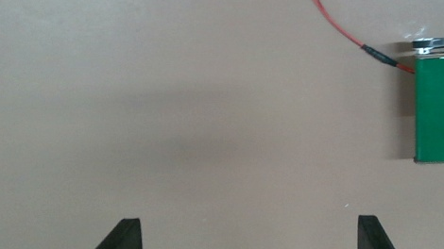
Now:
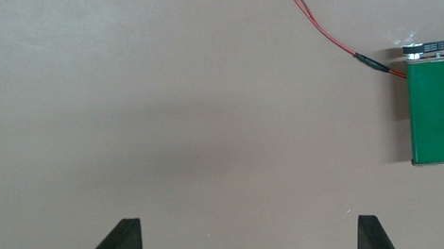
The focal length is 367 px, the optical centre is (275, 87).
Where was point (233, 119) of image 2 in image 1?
[235, 105]
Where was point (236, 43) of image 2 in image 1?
[242, 28]
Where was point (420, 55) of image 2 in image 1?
[430, 50]
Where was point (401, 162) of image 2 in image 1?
[404, 159]
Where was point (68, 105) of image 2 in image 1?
[71, 81]
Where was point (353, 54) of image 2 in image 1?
[361, 45]
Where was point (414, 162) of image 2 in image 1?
[416, 160]
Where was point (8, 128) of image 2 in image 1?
[10, 101]
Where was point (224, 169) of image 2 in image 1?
[223, 155]
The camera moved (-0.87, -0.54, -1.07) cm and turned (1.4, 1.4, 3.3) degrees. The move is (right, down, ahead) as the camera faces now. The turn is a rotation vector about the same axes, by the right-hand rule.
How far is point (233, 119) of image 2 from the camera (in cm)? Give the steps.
Match in image 1: (235, 105)
Lens distortion: small
Without the rotation = (235, 105) rotated by (-1.4, -1.4, -3.3) degrees = (227, 117)
Shift in x = 227 - 233 = -6 px, too small to triangulate
Depth by eye: about 60.6 cm
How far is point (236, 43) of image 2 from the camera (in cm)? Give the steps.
Match in image 1: (242, 28)
Lens distortion: small
Without the rotation = (242, 28) rotated by (-1.4, -1.4, -3.3) degrees = (230, 39)
Shift in x = 230 - 236 = -6 px, too small to triangulate
Depth by eye: about 58.4 cm
